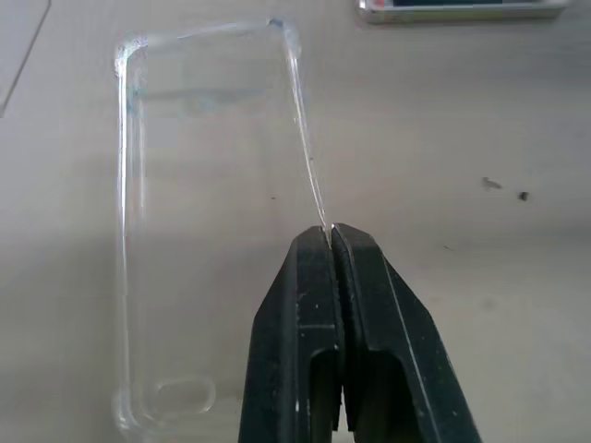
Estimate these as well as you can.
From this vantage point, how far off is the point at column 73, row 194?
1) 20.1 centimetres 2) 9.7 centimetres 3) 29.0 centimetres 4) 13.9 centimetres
4) 13.9 centimetres
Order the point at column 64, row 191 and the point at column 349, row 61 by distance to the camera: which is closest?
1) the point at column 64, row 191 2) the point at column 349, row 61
1) the point at column 64, row 191
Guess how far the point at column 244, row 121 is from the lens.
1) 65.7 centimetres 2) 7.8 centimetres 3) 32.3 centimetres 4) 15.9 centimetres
4) 15.9 centimetres
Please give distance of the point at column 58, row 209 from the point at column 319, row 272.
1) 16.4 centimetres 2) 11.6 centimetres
2) 11.6 centimetres
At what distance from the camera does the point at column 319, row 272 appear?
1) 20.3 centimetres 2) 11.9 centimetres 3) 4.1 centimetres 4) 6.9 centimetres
4) 6.9 centimetres
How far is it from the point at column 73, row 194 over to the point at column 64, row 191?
0.4 centimetres
